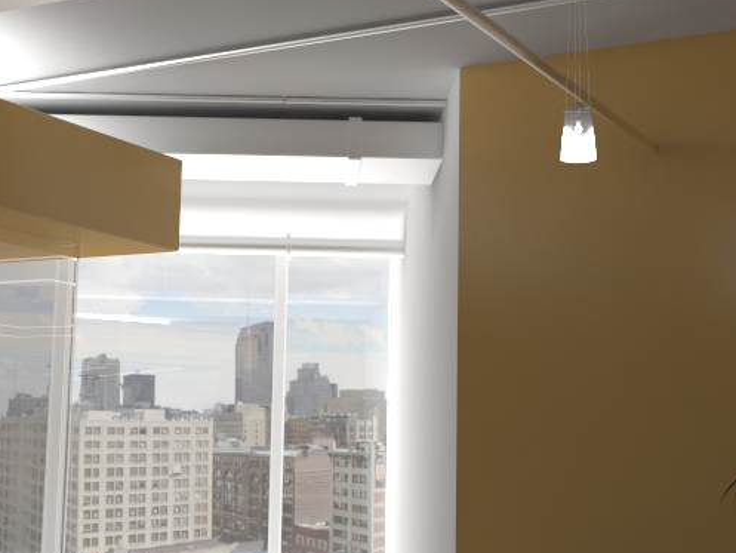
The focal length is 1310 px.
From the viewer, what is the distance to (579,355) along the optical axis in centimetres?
857

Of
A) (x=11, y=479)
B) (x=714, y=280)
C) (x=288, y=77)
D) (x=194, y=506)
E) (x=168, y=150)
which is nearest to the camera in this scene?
(x=714, y=280)

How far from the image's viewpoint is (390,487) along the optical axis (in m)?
16.1

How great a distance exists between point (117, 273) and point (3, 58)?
8103mm

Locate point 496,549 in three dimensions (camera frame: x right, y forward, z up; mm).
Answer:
(835, 8663, -1778)

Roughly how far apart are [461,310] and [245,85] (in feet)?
7.80

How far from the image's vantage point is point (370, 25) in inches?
328

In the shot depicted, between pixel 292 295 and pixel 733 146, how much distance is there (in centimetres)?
943

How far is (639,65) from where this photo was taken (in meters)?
8.63

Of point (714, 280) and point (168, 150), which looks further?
point (168, 150)

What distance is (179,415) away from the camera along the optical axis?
662 inches

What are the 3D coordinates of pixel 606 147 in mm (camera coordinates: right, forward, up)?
(1544, 8660, 839)

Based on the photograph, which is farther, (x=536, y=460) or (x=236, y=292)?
(x=236, y=292)

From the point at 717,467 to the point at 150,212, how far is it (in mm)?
4290

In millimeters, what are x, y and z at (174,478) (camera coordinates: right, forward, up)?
(-2487, 16714, -2580)

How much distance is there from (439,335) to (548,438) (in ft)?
6.23

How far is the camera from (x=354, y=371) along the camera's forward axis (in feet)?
55.7

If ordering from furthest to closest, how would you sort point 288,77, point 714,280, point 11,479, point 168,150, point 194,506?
point 194,506
point 168,150
point 288,77
point 11,479
point 714,280

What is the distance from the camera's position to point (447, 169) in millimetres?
9895

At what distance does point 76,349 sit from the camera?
1687 cm

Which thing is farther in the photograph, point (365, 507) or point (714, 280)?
point (365, 507)

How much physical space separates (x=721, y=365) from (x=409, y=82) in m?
3.06

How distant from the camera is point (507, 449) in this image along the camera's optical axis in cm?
872
